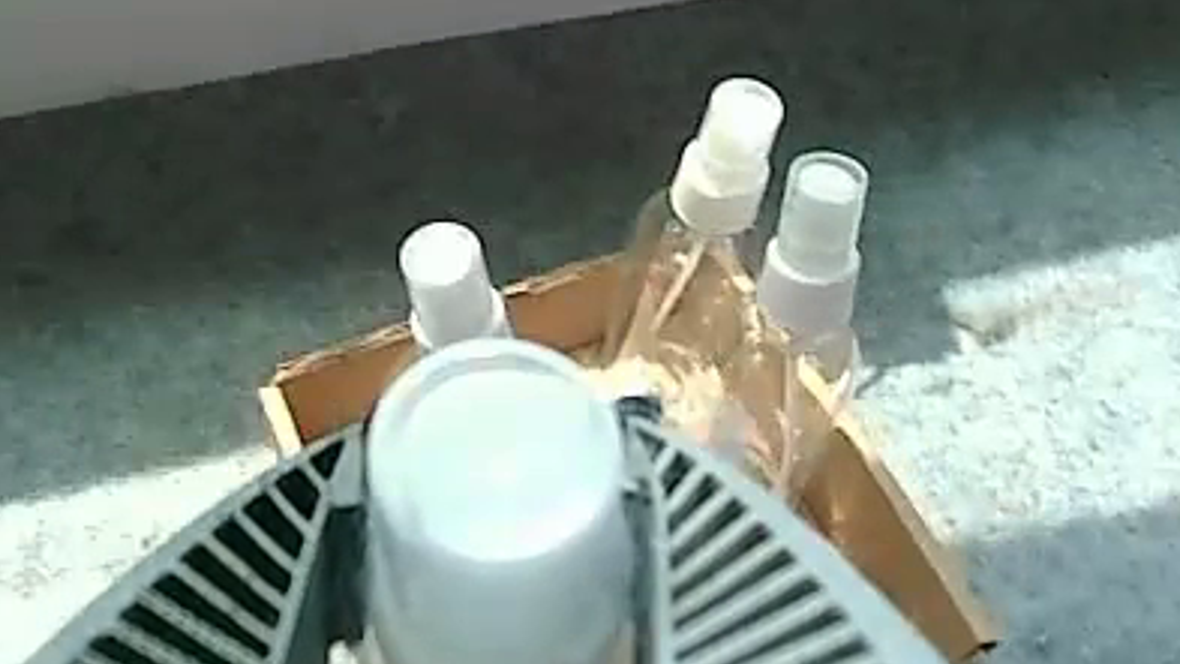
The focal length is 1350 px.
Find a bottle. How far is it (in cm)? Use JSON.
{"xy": [800, 362], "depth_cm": 37.0}
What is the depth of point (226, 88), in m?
0.512
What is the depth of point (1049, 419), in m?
0.433
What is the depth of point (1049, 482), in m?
0.420
